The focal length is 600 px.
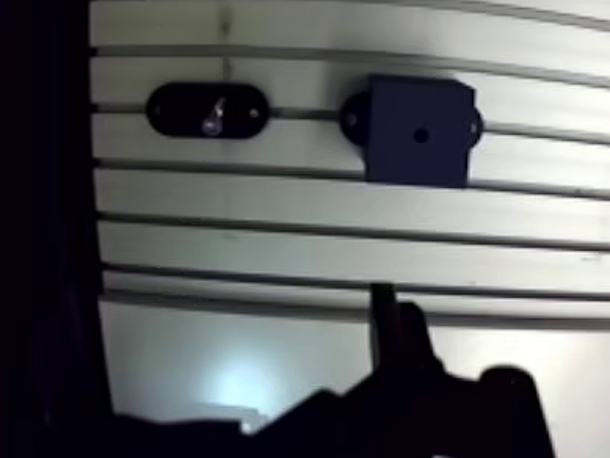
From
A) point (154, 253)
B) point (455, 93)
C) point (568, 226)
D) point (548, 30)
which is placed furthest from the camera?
point (154, 253)

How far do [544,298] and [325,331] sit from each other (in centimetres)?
20.8

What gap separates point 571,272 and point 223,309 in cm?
32.4

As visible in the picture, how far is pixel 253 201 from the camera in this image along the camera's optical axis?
1.703ft

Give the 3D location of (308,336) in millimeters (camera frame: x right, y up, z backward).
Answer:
(3, -98, -543)

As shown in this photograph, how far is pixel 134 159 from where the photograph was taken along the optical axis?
1.690ft

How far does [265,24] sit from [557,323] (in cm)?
37.9

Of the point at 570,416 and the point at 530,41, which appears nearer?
the point at 530,41

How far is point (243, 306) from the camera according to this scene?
0.548 metres

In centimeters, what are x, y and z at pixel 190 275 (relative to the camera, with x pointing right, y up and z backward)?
(-10.6, -4.3, -54.9)

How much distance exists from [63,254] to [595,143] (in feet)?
1.564

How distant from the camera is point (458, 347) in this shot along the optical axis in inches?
21.02

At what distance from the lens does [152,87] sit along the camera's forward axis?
49.3 cm

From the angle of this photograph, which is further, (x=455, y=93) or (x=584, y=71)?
(x=584, y=71)

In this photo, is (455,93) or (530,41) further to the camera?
(530,41)

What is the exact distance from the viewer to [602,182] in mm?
488

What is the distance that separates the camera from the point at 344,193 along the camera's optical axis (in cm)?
51.1

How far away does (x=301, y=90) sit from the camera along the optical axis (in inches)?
19.15

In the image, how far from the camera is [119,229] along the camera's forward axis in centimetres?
53.7

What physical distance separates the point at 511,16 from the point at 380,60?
0.117m

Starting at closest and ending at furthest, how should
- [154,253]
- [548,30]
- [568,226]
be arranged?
[548,30]
[568,226]
[154,253]

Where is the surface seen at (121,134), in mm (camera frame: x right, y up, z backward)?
(-162, 83, -509)

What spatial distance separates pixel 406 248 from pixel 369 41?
0.593ft
